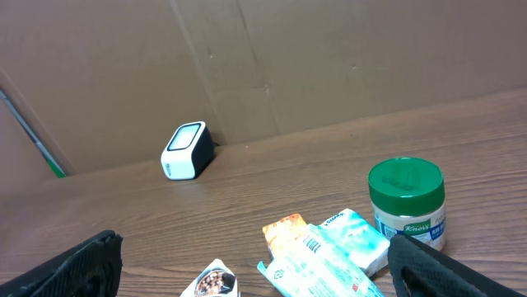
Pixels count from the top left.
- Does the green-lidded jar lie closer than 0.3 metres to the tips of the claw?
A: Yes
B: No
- A: Yes
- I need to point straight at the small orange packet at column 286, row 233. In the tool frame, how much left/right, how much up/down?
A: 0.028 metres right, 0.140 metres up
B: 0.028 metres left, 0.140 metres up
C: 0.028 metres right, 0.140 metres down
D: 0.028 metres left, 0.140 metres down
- C: 0.028 metres right, 0.140 metres down
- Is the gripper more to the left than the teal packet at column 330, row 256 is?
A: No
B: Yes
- B: Yes
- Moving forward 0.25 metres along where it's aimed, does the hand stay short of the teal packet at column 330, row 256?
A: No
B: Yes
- A: No
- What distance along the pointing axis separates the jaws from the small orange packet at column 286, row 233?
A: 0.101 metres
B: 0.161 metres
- B: 0.161 metres
